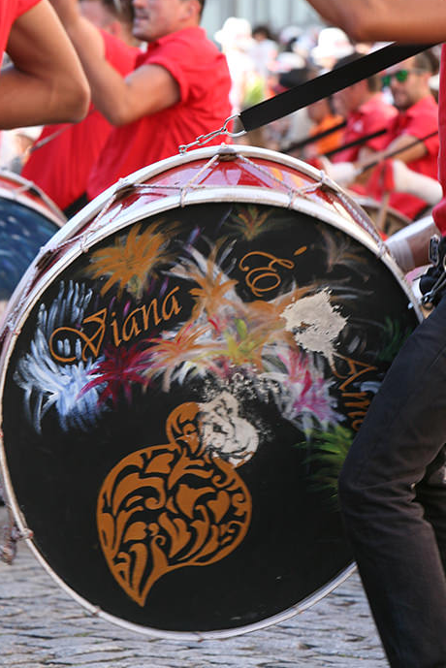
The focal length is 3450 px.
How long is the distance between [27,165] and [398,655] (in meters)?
7.86

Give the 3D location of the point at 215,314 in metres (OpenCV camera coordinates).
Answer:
(-0.02, -0.04, 7.72)

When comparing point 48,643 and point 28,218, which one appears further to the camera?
point 28,218

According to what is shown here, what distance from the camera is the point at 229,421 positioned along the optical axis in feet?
25.4

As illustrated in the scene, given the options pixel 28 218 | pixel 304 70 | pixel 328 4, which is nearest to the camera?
pixel 328 4

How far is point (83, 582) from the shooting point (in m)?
7.70

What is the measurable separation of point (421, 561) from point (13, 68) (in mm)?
1728

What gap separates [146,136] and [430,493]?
14.0 feet

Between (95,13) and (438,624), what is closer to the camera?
(438,624)

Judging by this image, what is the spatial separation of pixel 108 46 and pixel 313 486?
22.6 ft

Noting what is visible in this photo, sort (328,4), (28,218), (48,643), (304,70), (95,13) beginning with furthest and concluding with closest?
(304,70)
(95,13)
(28,218)
(48,643)
(328,4)

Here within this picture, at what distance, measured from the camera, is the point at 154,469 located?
7.69m

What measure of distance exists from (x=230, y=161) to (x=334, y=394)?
1.92 feet

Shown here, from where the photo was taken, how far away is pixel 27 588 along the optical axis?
37.1ft

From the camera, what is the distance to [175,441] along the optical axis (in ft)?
25.3

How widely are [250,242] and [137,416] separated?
1.52ft

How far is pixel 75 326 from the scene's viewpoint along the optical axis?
7.64 metres

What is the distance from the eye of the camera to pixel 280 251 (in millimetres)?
7700

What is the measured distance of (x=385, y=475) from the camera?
724cm

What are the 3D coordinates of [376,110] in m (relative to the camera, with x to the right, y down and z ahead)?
(0.91, -1.33, 20.44)

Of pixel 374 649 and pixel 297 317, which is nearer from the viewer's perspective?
pixel 297 317

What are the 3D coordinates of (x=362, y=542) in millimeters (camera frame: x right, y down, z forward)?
(295, 442, 7306)

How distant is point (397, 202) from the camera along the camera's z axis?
721 inches
